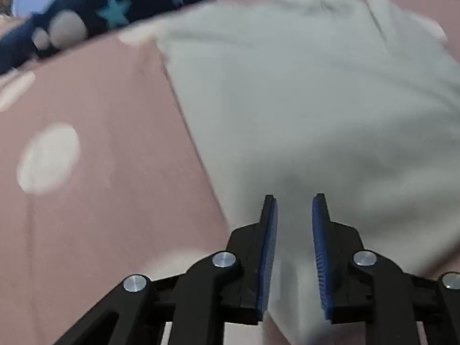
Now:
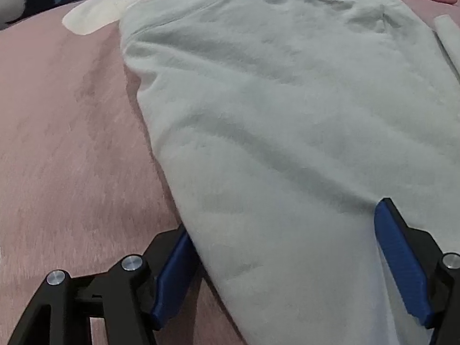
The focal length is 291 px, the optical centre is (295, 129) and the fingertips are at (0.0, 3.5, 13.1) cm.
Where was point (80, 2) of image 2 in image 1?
[127, 26]
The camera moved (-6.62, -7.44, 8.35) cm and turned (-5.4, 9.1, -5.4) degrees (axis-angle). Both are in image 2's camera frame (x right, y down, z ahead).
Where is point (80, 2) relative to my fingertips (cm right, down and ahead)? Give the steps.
Same point in image 1: (127, 26)
Lens distortion: significant, but it mostly cancels in the depth
With the camera's turn undone = (127, 26) rotated by (5.4, -9.1, 5.4) degrees = (63, -41)
Parallax in y = -41 - 2 = -43 px
Pixels from centre = -41 - 129 = -170 px
Depth = (focal length × move down - pixels from centre × move ahead) / parallax = (291 × (-7.44) - (-170) × 8.35) / (-43) = (-2165.04 - (-1419.5)) / (-43) = -745.54 / (-43) = 17.3 cm
Right of the camera ≈ -17.7 cm
Down from the camera ≈ -10.4 cm
From the fingertips = (right, down, depth) - fingertips = (-17.7, -10.4, 17.3) - (0.0, 3.5, 13.1) = (-17.7, -13.9, 4.2) cm
Would the fingertips close on that exact spot? no
